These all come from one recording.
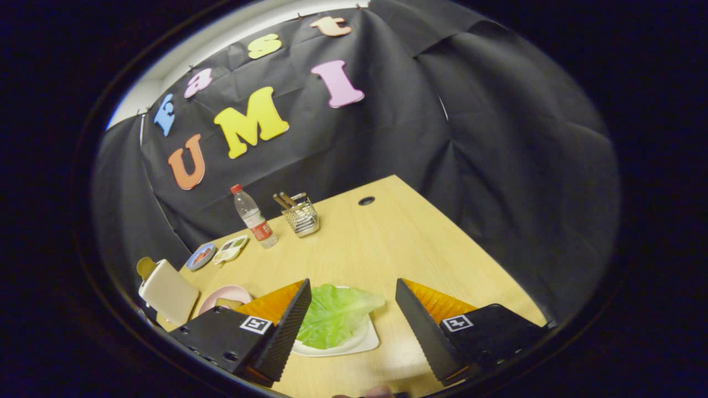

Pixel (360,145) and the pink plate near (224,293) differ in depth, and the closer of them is the pink plate near (224,293).
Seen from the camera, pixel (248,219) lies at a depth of 17in.
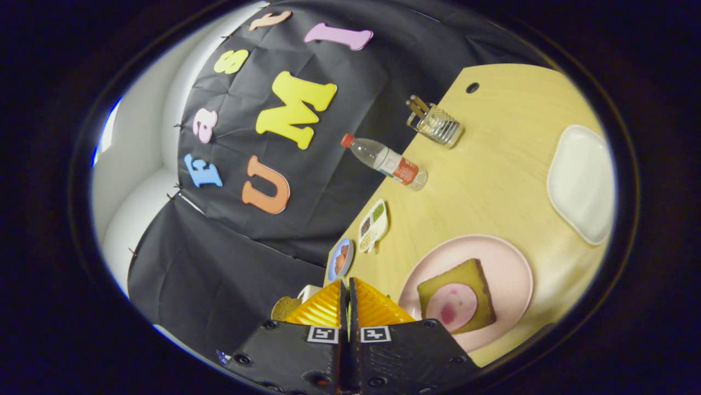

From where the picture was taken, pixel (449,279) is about 8in away.
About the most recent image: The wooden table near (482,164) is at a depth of 10in.
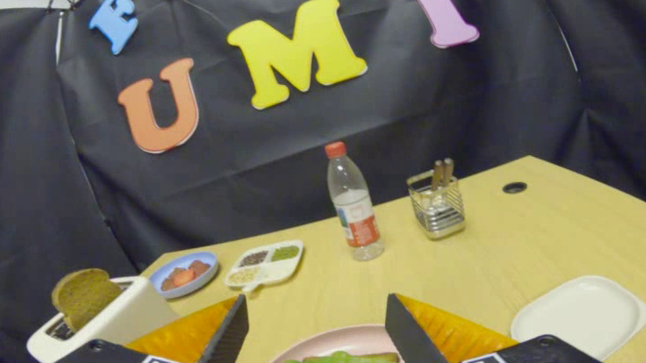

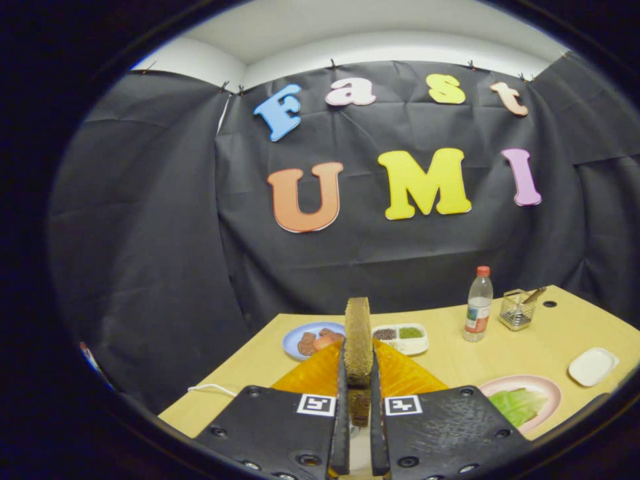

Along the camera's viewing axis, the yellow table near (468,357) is 13in out.
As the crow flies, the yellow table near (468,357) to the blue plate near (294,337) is 19in.
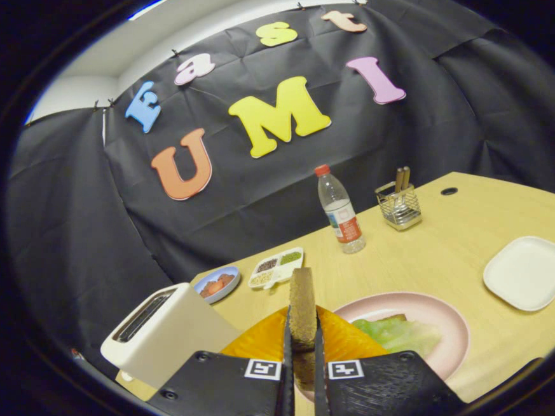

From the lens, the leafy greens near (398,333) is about 6in away.
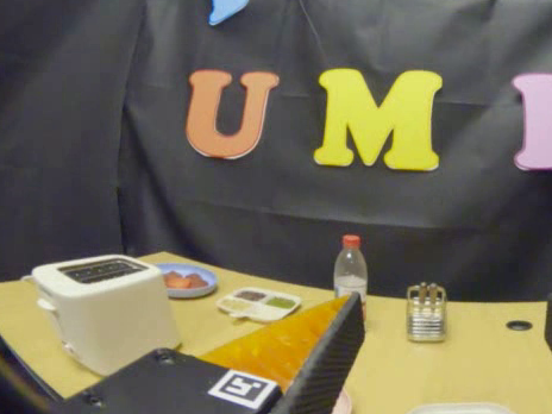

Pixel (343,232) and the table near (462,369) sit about 24in from each other.
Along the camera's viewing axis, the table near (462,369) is 21in out.
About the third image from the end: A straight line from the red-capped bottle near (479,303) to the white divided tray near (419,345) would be 8in long.
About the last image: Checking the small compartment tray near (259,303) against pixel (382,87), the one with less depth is the small compartment tray near (259,303).
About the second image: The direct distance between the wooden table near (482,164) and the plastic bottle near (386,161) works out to 8in.
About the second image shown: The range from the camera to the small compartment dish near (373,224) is 23in.
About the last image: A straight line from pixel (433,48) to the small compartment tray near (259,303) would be 36in long.
